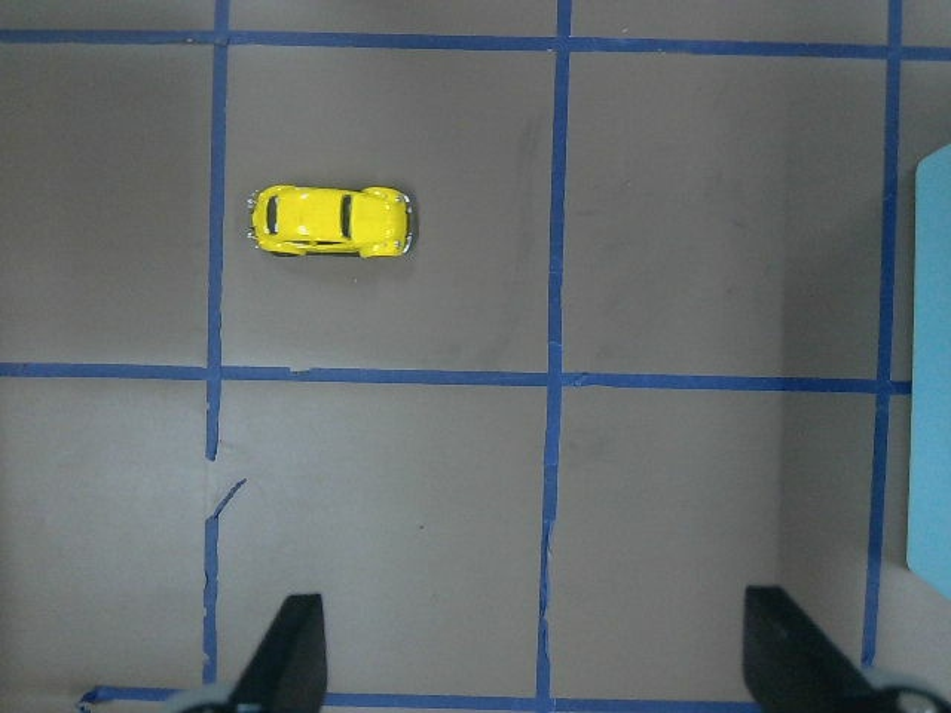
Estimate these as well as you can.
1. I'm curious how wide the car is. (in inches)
approx. 1.7 in
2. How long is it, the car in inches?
approx. 4.4 in
